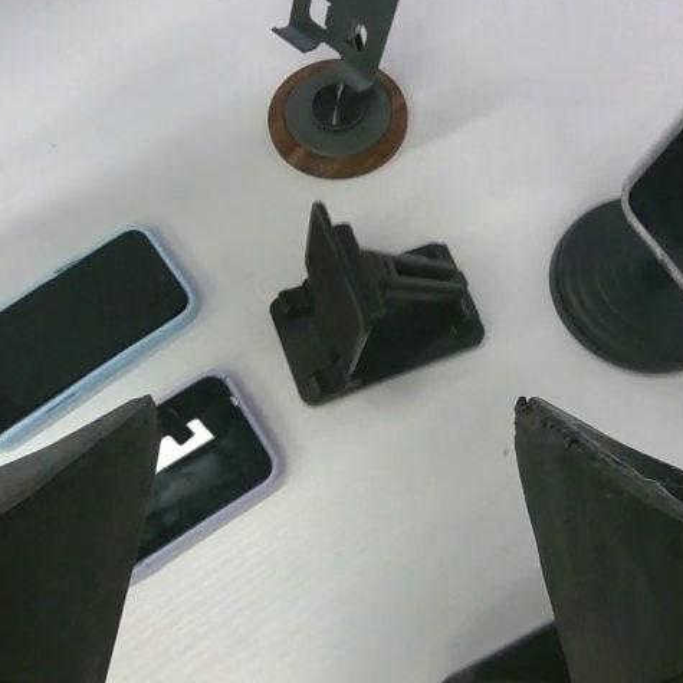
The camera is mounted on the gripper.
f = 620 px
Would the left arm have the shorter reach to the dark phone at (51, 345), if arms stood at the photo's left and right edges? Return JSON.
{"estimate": "yes"}
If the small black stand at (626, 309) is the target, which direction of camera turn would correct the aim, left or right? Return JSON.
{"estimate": "right"}
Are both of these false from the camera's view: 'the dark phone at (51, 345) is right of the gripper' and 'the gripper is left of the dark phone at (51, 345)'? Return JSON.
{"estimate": "yes"}
